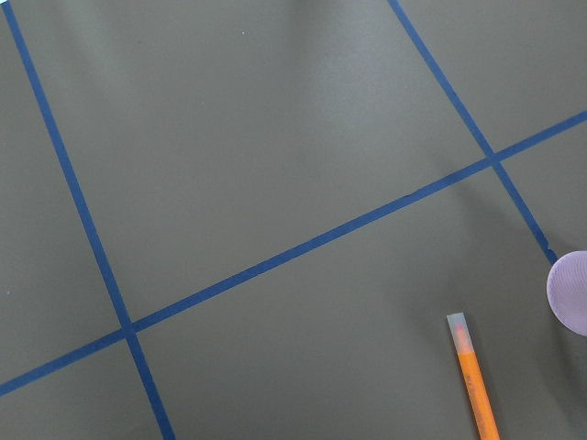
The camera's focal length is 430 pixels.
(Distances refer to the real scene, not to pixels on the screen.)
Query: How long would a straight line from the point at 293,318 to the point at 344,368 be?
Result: 7 centimetres.
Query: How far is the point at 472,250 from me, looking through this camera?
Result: 42 centimetres.
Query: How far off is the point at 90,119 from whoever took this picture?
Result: 45 centimetres.
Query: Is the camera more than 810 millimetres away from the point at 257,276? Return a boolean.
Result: False
